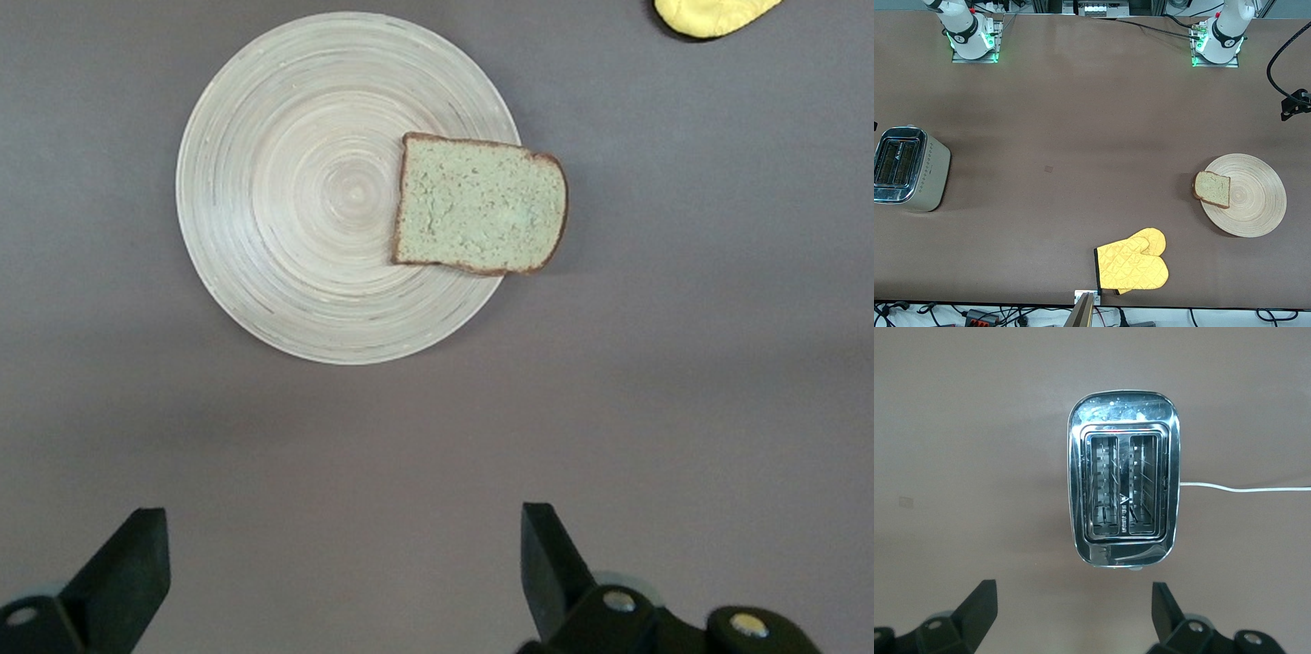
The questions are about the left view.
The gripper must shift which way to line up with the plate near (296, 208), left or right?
left
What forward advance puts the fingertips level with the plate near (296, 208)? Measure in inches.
15.3 in
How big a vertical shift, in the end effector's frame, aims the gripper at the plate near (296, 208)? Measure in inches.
up by 4.1 in
